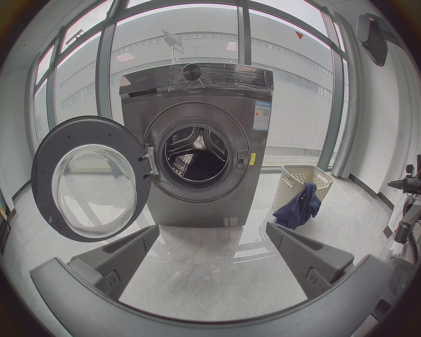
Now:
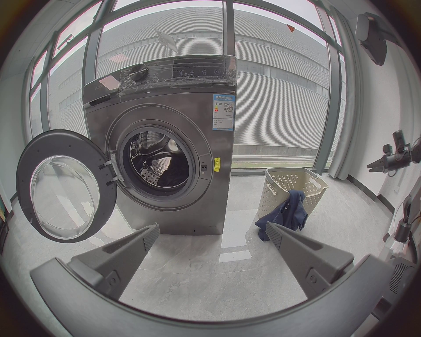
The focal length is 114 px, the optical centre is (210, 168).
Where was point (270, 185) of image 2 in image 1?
[286, 179]
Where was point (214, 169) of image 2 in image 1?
[250, 163]
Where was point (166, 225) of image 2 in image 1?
[194, 218]
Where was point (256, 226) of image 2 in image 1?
[274, 217]
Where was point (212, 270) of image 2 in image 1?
[240, 258]
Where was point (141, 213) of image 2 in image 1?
[169, 207]
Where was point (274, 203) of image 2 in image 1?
[290, 195]
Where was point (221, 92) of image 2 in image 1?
[261, 100]
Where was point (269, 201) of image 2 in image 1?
[285, 194]
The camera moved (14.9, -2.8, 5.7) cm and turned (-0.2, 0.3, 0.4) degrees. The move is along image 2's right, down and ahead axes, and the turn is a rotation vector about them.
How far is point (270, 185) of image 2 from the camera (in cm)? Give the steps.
Same point in image 1: (286, 179)
Lens distortion: too large to triangulate
Depth by eye ≈ 58.0 cm
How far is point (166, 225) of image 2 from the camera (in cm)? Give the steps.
Same point in image 1: (194, 218)
Lens distortion: too large to triangulate
Depth by eye ≈ 56.1 cm
